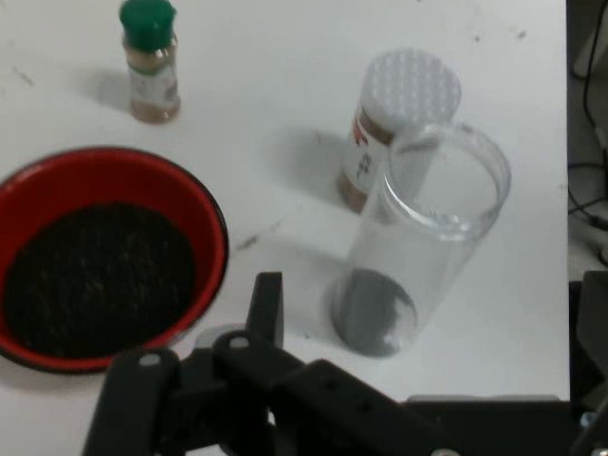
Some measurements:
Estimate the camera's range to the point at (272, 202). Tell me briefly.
Roughly 518 millimetres.

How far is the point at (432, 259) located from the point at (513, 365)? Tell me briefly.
Roughly 170 millimetres.

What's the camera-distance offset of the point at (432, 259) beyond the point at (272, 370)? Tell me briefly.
It's 213 millimetres deeper.

